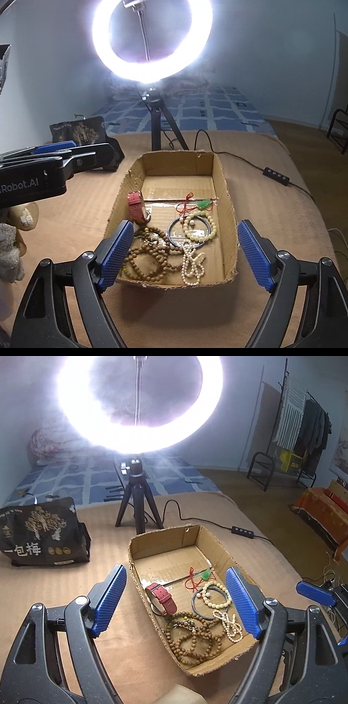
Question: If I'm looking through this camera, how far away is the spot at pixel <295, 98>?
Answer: 122.7 cm

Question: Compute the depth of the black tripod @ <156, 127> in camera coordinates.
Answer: 34.9 cm

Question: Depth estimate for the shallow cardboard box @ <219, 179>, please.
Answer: 29.7 cm

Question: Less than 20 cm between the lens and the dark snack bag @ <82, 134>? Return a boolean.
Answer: false

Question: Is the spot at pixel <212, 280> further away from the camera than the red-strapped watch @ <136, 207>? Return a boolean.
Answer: false

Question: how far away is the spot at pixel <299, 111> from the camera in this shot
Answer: 129.7 cm

